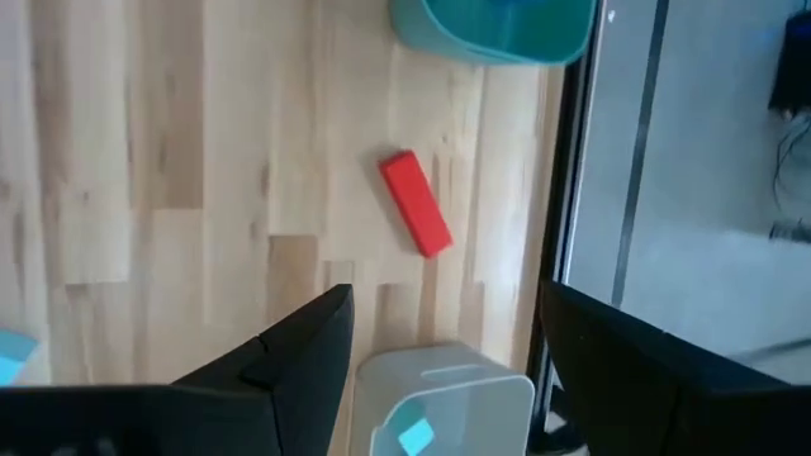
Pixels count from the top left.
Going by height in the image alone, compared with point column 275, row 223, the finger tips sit lower.
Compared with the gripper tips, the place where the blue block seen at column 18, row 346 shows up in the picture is lower.
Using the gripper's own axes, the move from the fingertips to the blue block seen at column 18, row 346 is 9.7 inches to the left, 3.8 inches down and 4.2 inches forward.
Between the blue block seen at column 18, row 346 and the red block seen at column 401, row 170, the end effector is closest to the red block.
